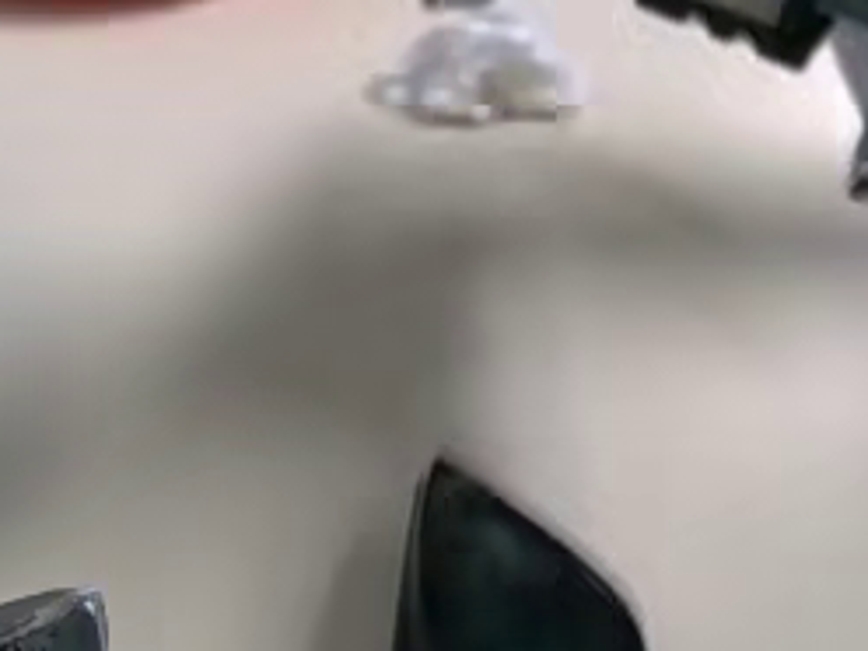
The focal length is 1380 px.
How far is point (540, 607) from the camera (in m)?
0.240
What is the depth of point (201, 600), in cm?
23.8
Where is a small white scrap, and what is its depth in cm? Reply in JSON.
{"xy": [481, 68], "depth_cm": 42.6}
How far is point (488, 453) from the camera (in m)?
0.282
